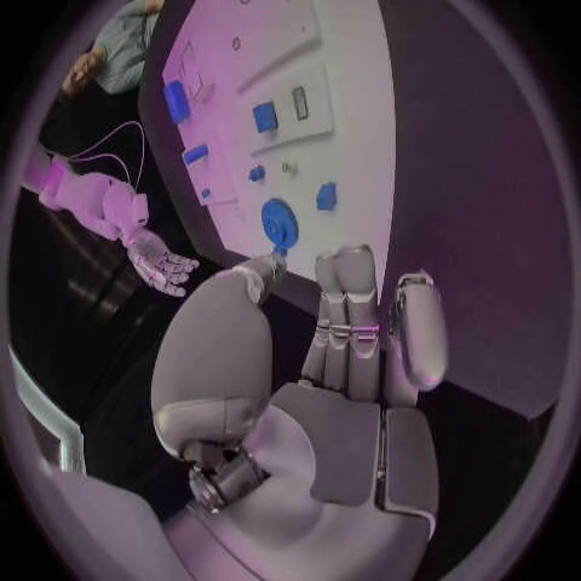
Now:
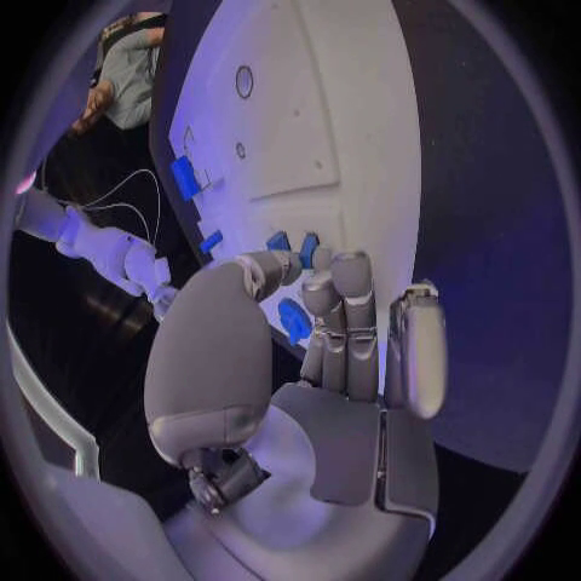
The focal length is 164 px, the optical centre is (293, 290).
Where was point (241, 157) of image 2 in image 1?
[236, 49]
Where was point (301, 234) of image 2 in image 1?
[287, 96]
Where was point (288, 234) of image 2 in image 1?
[275, 103]
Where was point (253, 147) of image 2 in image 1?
[249, 37]
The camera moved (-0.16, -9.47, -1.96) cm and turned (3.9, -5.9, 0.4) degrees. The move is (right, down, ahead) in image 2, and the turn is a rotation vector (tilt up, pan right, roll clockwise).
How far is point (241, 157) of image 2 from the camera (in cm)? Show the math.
Same point in image 1: (236, 49)
Lens distortion: too large to triangulate
Depth ~ 13.2 cm
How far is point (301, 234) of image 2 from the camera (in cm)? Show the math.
Same point in image 1: (287, 96)
Lens distortion: too large to triangulate
Depth ~ 13.8 cm
